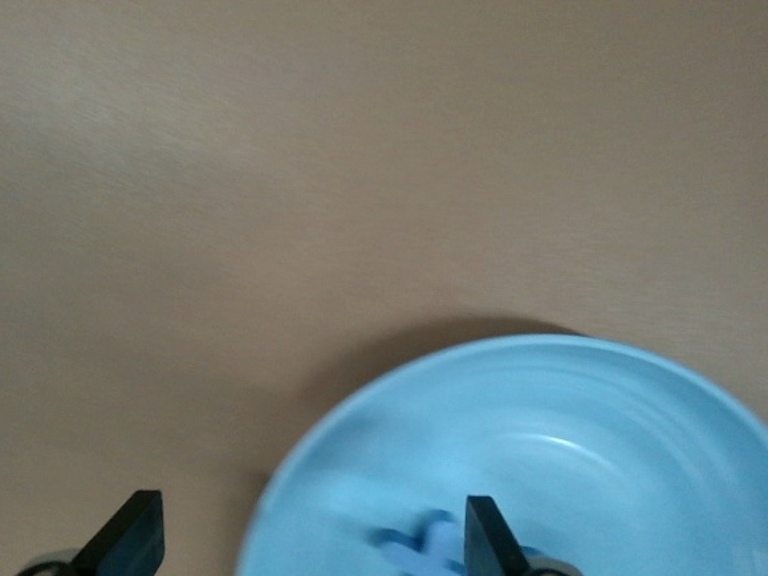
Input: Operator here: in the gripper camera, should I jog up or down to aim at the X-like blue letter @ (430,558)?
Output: Down.
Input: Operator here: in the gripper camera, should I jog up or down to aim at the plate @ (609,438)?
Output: Up.
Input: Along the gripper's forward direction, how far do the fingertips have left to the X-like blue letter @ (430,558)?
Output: 0.021 meters.
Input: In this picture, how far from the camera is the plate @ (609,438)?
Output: 0.182 meters.
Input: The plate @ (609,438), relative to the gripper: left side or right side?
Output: Right.
